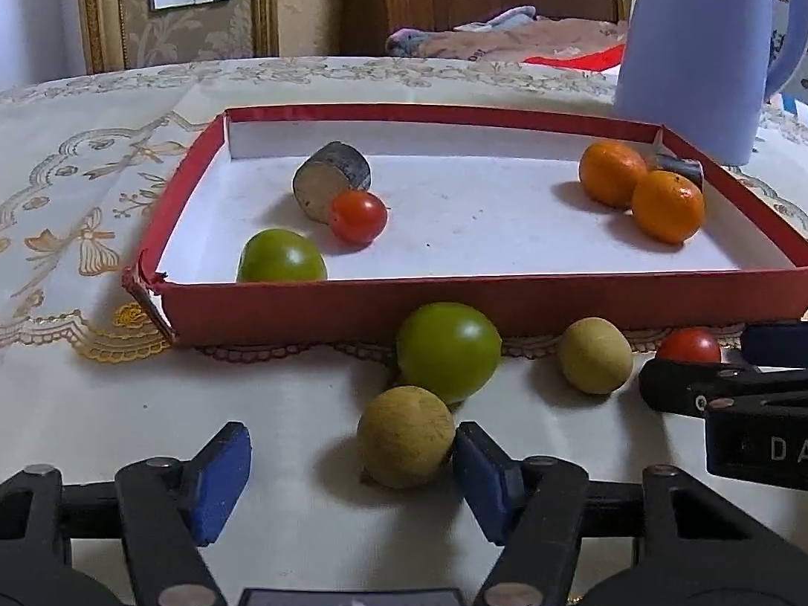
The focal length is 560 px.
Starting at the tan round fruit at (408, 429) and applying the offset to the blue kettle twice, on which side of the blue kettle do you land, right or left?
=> right
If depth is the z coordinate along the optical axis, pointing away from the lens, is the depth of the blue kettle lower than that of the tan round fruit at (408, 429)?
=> no
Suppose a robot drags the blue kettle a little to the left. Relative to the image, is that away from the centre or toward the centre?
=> toward the centre
